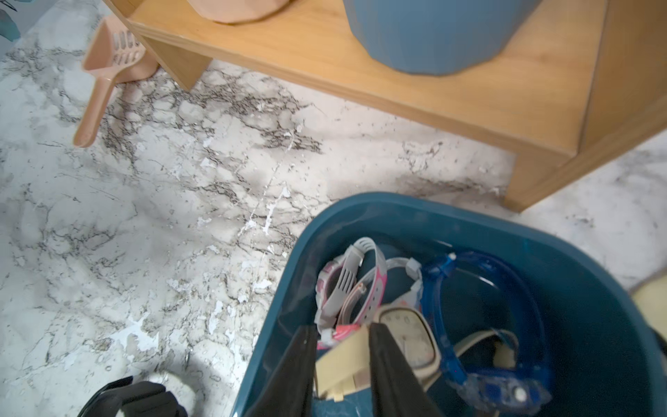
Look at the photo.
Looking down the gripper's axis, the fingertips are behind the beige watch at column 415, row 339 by 2.3 centimeters.
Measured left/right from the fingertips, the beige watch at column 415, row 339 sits 4.4 centimeters to the right.
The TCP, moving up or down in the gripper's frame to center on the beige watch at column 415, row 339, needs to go 3.2 centimeters down.
